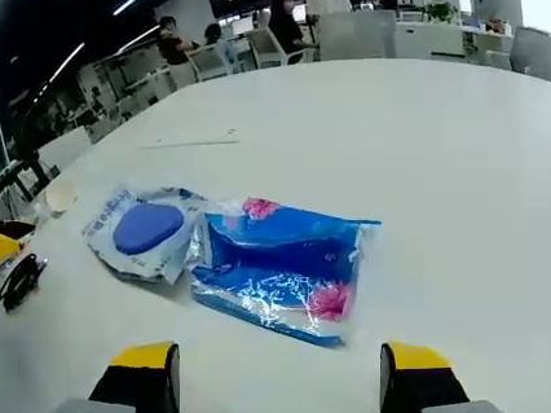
how far away is the surface at (298,389) from the camera in this shot -> 5.2 inches.
I need the depth offset of the surface at (194,179) relative to the surface at (136,365), please. -> 11.3 inches.
Work out whether the surface at (287,53) or the surface at (145,185) is the more distant one. -> The surface at (287,53).
